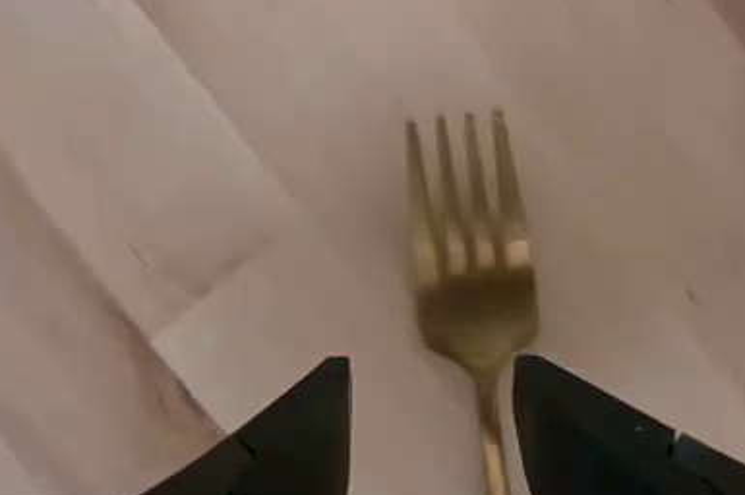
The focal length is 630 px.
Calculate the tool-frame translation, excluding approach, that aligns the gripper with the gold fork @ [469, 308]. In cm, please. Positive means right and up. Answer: (0.7, 0.4)
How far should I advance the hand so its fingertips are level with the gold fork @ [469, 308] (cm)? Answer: 1.9
